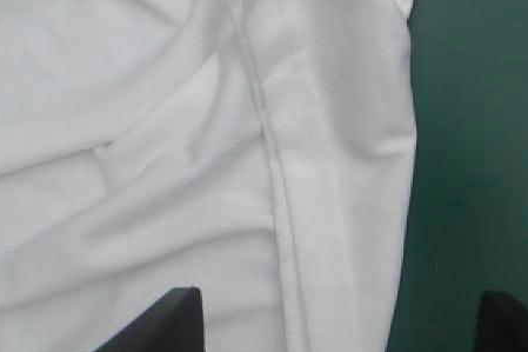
Side offset from my fingertips to the fabric at <186, 100>, in cm? Answer: left 6.4 centimeters
From the tips of the fingers, how far forward along the approach axis is the fabric at <186, 100>, in cm? Answer: 14.1 centimeters
